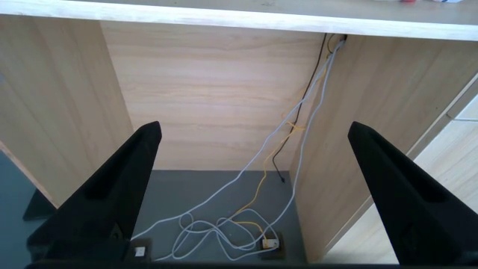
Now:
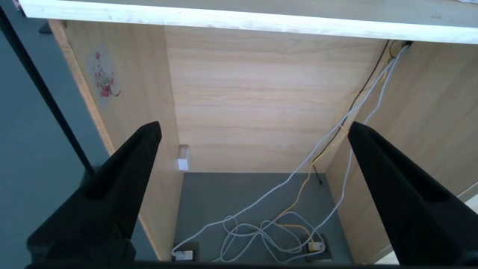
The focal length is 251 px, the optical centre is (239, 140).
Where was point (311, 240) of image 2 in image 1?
[264, 237]
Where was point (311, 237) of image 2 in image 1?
[264, 234]
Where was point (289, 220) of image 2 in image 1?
[246, 218]
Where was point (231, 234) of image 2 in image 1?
[185, 230]
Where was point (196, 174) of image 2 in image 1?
[158, 170]
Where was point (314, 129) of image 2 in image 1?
[270, 126]
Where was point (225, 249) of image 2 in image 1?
[177, 245]
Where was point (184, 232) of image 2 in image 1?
[140, 227]
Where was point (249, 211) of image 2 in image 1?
[207, 208]
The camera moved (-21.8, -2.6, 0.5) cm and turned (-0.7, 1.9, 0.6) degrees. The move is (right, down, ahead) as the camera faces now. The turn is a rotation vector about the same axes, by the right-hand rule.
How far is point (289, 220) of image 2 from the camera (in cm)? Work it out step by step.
In image 1: (246, 218)
Lens distortion: small
Corrected for the turn = (246, 218) rotated by (0.7, -1.9, -0.6) degrees = (238, 215)
Parallax in x = 238 - 289 = -51 px
Pixels from centre = 238 - 239 = -1 px
Depth = (focal length * move right - pixels from centre * move ahead) / parallax = (251 * (-21.8) - (-1) * 0.5) / (-51) = (-5471.8 - (-0.5)) / (-51) = -5471.3 / (-51) = 107.3 cm
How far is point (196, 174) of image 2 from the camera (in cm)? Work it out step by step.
In image 1: (158, 170)
Lens distortion: small
Corrected for the turn = (158, 170) rotated by (0.7, -1.9, -0.6) degrees = (149, 168)
Parallax in x = 149 - 196 = -47 px
Pixels from centre = 149 - 239 = -90 px
Depth = (focal length * move right - pixels from centre * move ahead) / parallax = (251 * (-21.8) - (-90) * 0.5) / (-47) = (-5471.8 - (-45)) / (-47) = -5426.8 / (-47) = 115.5 cm
